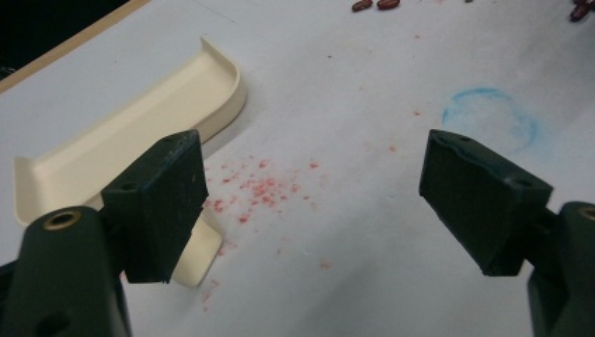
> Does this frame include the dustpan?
Yes.
